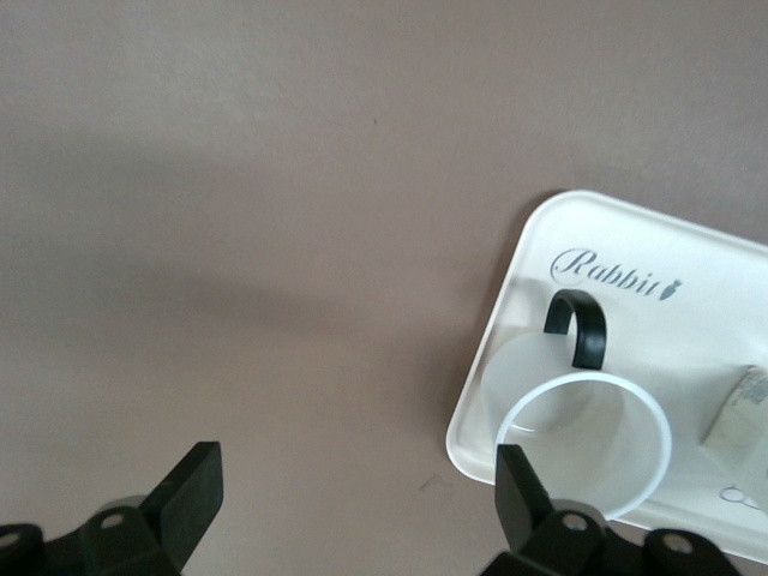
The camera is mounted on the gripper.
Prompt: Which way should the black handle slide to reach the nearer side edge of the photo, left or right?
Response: Right

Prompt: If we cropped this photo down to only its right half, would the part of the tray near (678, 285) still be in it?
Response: Yes

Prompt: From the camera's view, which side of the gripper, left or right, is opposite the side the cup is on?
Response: Left

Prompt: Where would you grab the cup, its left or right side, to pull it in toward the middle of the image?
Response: Left

